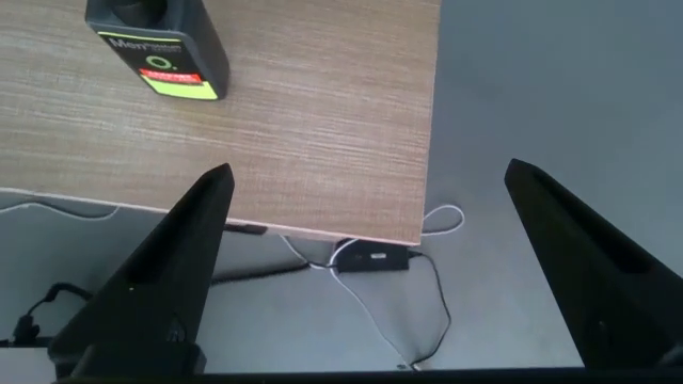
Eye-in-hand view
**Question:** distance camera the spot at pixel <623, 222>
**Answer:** That's 1024 mm.

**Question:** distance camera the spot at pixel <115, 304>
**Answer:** That's 68 mm.

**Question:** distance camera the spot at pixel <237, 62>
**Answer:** That's 321 mm.

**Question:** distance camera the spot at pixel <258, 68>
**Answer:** That's 322 mm.

